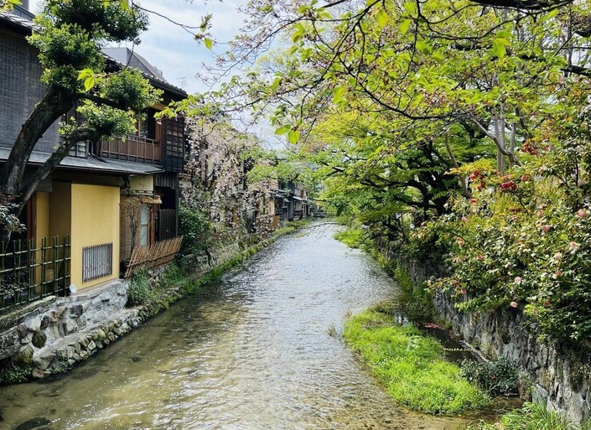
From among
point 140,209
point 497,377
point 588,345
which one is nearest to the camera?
point 588,345

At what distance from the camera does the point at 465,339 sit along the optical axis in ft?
35.6

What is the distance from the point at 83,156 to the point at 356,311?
1034 centimetres

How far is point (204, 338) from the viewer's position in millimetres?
11421

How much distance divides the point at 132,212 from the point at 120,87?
663 centimetres

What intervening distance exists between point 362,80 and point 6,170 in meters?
7.45

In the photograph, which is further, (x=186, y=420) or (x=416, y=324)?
(x=416, y=324)

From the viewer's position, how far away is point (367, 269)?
75.5ft

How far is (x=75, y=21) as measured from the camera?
8.67 metres

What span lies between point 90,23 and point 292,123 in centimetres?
725

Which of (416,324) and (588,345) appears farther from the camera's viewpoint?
(416,324)

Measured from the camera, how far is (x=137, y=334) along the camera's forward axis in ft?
38.4

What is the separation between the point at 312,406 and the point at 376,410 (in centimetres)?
113

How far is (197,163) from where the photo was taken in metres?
22.1

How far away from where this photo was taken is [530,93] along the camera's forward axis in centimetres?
723

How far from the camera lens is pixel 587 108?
19.6ft

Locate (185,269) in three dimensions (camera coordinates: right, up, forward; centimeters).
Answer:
(-467, -231, 1797)

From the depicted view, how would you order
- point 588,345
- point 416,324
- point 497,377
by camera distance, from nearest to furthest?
point 588,345
point 497,377
point 416,324

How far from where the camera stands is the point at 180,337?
11.5m

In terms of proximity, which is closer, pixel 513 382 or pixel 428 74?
pixel 428 74

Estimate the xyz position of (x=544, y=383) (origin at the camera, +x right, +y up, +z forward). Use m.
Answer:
(3.98, -2.70, 6.87)

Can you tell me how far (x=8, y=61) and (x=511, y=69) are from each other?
1238 centimetres

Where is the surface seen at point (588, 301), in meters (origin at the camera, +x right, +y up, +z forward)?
(3.76, -1.11, 5.50)
